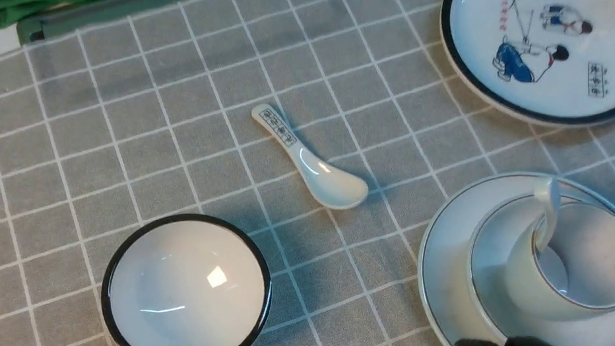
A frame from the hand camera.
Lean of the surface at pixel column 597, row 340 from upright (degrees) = 72
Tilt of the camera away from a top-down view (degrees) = 29
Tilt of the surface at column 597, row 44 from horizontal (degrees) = 9
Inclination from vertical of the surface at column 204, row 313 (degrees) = 71
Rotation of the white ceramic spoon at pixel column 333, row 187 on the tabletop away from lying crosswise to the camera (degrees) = 45
